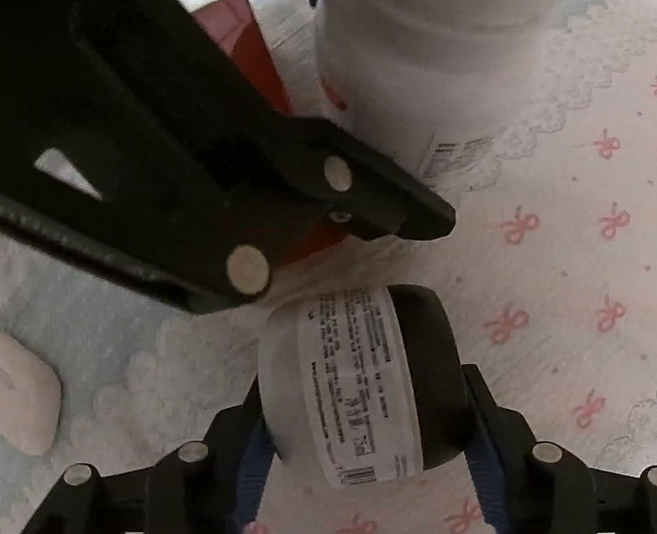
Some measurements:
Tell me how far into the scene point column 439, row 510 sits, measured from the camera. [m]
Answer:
0.099
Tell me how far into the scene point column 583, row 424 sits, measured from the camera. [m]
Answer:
0.099
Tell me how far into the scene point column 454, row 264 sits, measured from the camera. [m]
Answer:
0.110
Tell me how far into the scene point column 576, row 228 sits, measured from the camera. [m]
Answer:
0.108
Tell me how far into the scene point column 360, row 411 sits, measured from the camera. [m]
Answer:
0.083
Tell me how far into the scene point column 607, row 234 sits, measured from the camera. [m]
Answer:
0.106
